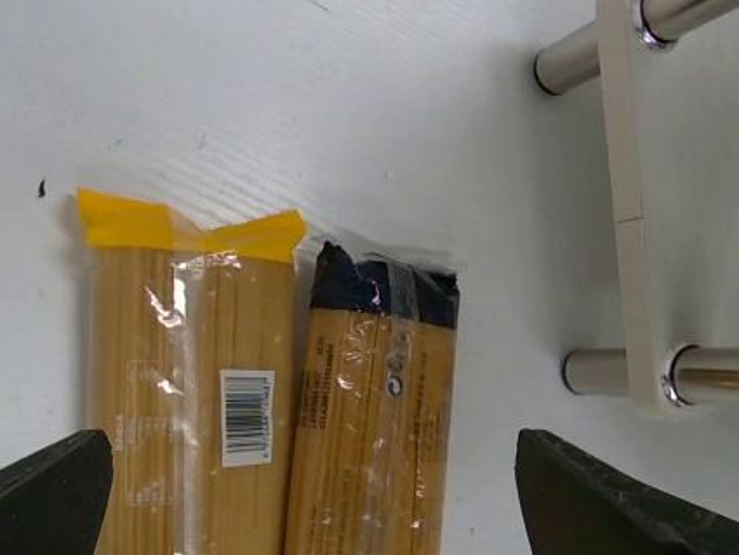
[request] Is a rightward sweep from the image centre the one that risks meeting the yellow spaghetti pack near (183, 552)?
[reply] No.
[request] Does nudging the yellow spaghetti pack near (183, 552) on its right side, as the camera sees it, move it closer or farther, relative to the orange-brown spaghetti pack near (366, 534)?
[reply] Farther.
